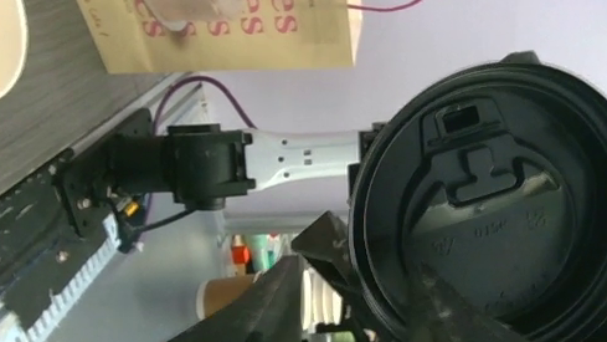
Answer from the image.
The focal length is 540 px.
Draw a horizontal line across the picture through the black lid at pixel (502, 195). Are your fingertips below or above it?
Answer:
Below
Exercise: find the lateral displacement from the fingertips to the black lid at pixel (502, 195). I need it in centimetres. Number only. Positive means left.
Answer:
-4.6
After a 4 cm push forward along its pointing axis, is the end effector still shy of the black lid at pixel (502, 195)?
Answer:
No
